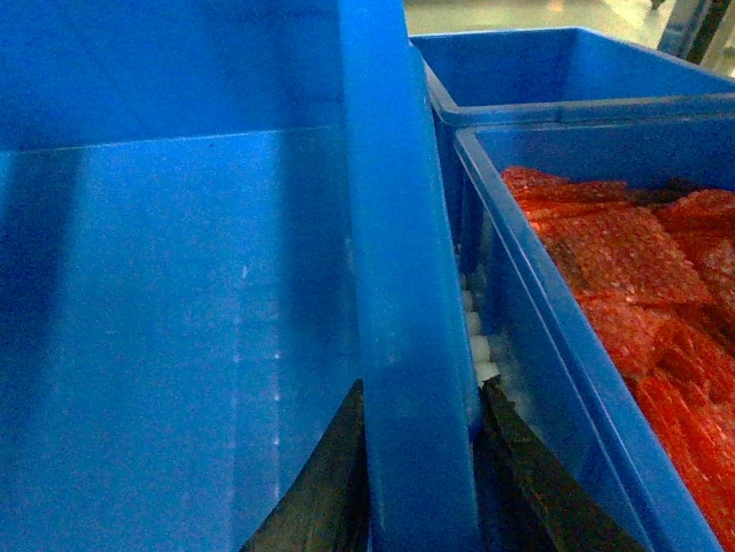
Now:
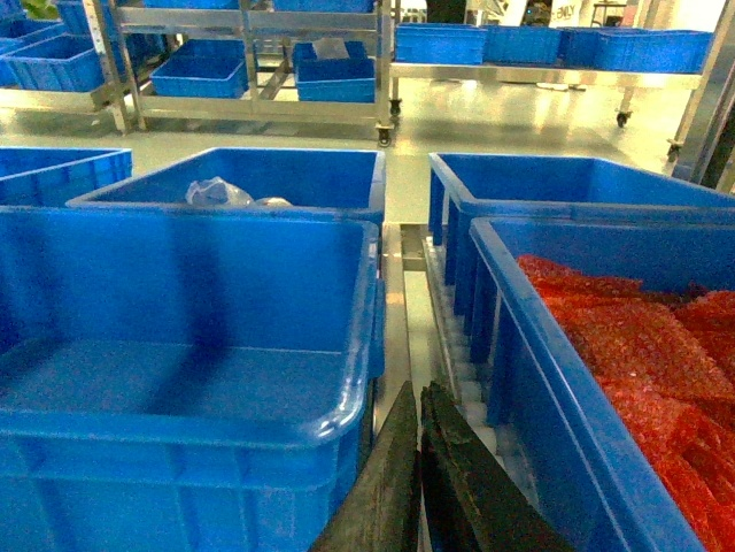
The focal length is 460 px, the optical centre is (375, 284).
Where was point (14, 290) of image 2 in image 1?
out of view
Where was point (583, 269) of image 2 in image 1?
[569, 174]
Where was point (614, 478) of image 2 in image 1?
[611, 427]
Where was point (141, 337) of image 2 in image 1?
hidden
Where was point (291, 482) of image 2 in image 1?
hidden
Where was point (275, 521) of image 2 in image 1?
hidden
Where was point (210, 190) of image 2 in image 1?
hidden
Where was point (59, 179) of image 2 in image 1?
out of view
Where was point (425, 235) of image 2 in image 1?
hidden
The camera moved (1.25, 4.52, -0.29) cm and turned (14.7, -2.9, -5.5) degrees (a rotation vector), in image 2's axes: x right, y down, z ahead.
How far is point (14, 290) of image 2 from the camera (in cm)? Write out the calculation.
In image 1: out of view, so can't triangulate
Depth by eye ≈ 50.8 cm
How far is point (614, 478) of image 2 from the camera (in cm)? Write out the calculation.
In image 1: (611, 427)
Lens distortion: small
Without the rotation = (611, 427) rotated by (-14.7, 2.9, 5.5) degrees = (652, 607)
Disparity in y = 607 − 478 = 129 px
Pixels from centre = 607 − 284 = 323 px
Depth = (focal length × move down − pixels from centre × move ahead) / disparity = (460 × 4.52 − 323 × (-0.29)) / 129 = (2079.2 − (-93.67)) / 129 = 2172.87 / 129 = 16.8 cm
